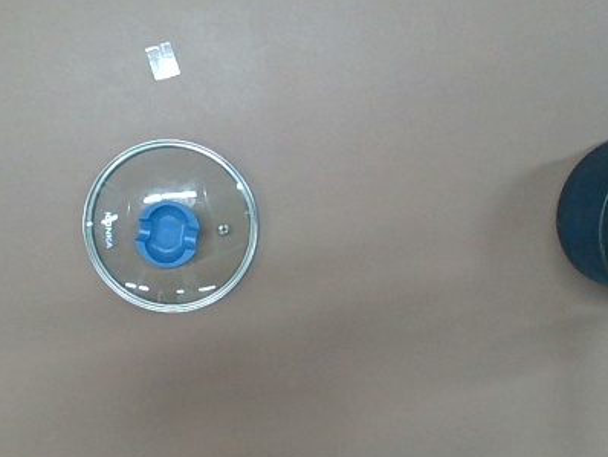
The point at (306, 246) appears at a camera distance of 60.0 cm.
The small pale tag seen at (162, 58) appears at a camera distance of 55.7 cm.
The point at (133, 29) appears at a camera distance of 54.9 cm.
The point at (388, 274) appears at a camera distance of 61.5 cm.
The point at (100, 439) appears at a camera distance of 59.8 cm.
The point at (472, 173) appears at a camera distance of 61.3 cm.
